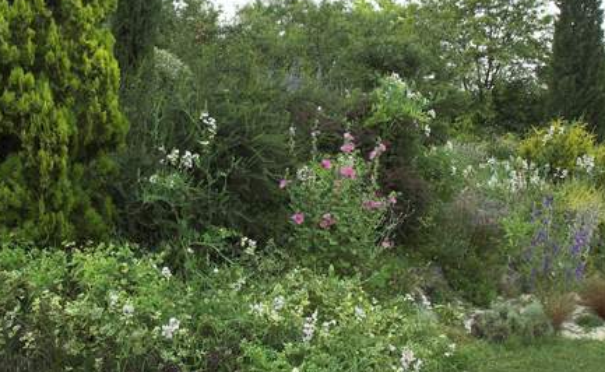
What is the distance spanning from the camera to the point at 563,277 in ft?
22.9

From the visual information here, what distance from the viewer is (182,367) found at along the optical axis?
3.97 metres

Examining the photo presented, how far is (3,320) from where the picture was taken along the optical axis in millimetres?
4196

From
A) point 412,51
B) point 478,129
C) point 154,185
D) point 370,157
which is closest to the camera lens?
point 154,185

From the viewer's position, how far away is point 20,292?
445 cm

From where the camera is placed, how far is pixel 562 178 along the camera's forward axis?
12.9 metres

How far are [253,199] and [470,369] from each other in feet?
7.13

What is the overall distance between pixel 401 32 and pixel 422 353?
14382mm

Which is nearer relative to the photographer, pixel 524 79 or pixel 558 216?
pixel 558 216

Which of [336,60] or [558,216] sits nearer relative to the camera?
[558,216]

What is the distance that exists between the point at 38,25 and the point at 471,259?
4627 mm

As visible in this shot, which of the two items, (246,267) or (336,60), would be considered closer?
(246,267)

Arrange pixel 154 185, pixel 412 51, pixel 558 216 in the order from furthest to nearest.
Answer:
pixel 412 51, pixel 558 216, pixel 154 185

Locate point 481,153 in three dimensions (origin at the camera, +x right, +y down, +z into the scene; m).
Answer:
(3.17, -0.59, 13.50)

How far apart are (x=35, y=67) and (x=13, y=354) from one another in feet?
6.80

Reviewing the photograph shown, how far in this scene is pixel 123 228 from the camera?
5822 millimetres

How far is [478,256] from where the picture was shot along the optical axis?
792 centimetres

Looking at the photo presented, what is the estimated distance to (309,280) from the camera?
5.46 m

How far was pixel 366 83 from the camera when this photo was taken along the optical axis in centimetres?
1417

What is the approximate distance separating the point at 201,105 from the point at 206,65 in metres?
0.99

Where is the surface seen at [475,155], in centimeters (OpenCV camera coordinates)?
(286, -50, 1257)

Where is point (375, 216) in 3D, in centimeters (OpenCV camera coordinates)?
(63, 26, 659)

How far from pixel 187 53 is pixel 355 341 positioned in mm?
7848
